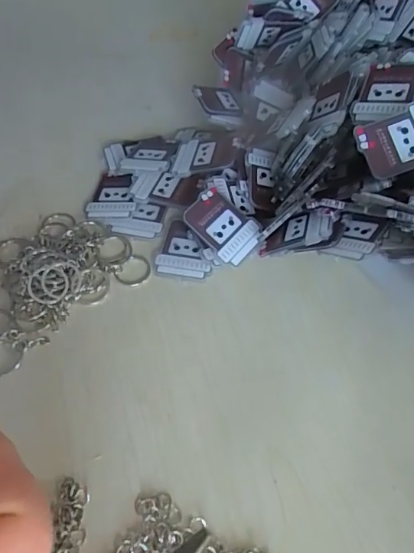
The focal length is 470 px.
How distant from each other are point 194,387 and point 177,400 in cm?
1.2

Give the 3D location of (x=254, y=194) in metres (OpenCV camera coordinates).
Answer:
(0.035, -0.060, 0.338)

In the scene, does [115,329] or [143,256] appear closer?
[115,329]

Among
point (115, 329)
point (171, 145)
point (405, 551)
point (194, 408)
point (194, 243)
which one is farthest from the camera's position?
point (171, 145)

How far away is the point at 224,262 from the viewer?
1.045 ft

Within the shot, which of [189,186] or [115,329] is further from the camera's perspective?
[189,186]

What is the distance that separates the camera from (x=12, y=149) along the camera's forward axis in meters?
0.66

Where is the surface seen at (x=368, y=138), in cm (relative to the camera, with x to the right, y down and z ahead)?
(10.1, -8.6, 28.3)

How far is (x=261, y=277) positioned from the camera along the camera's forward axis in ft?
1.05

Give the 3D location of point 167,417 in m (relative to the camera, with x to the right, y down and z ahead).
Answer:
(-0.022, 0.078, 0.272)

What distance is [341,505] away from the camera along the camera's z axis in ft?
0.81

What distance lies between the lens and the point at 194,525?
24.0 centimetres

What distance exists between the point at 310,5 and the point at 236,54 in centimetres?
7.3

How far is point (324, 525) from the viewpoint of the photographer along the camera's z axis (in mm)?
240

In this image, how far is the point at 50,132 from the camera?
2.089ft

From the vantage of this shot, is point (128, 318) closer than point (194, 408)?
No

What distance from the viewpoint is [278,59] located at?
1.203 ft

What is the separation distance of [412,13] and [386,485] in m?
0.32

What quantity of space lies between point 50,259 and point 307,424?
0.642 feet

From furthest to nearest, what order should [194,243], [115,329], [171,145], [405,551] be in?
[171,145] → [194,243] → [115,329] → [405,551]

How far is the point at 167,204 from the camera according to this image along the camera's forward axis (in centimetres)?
35.3

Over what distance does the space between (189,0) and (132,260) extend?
84.3cm

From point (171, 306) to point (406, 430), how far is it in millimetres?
156
